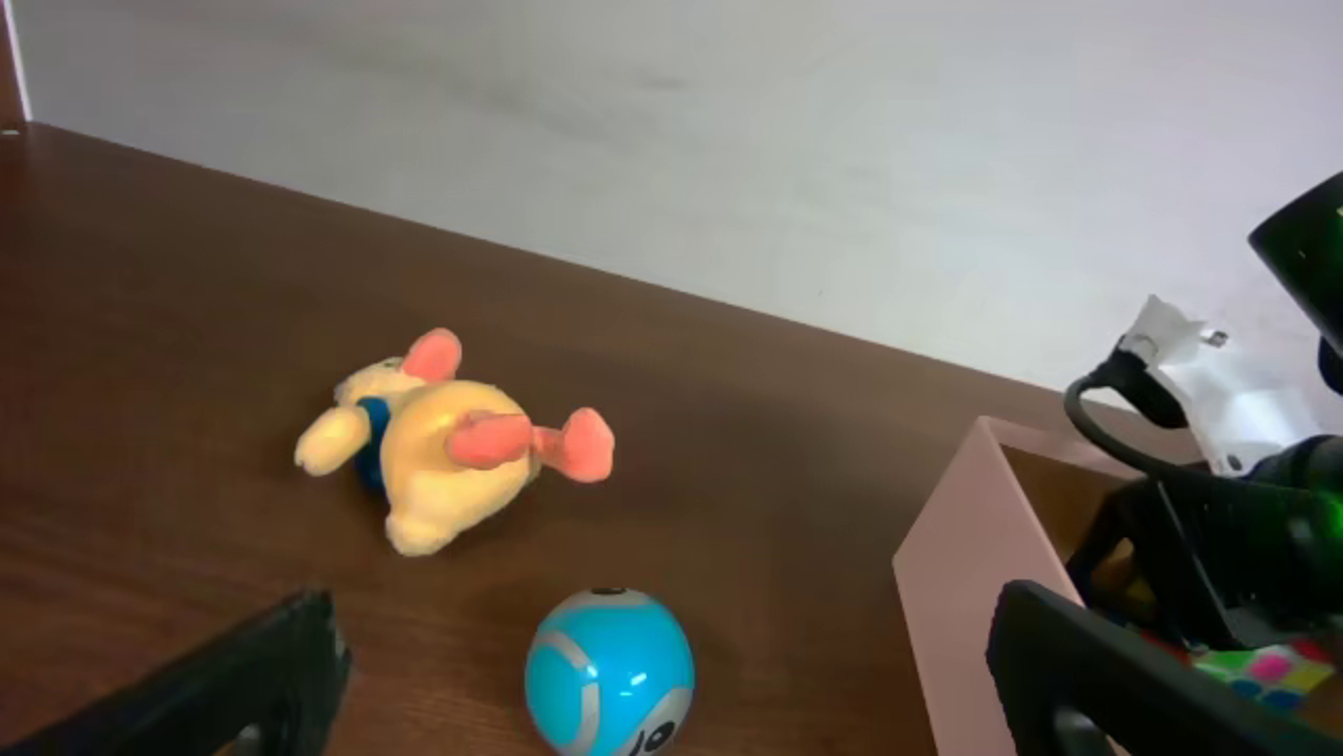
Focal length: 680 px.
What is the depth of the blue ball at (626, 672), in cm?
22.7
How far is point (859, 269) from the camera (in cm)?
60.3
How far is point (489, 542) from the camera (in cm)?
31.5
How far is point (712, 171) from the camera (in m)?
0.56
